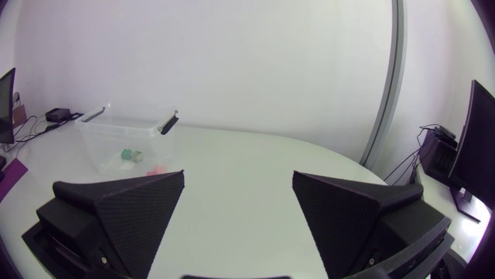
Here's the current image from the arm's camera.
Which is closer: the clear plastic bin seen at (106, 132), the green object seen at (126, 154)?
Out of the clear plastic bin seen at (106, 132) and the green object seen at (126, 154), closest to the camera is the clear plastic bin.

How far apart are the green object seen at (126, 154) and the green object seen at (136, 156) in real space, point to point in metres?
The estimated distance from the green object seen at (136, 156) to the green object seen at (126, 154) is 0.030 m.

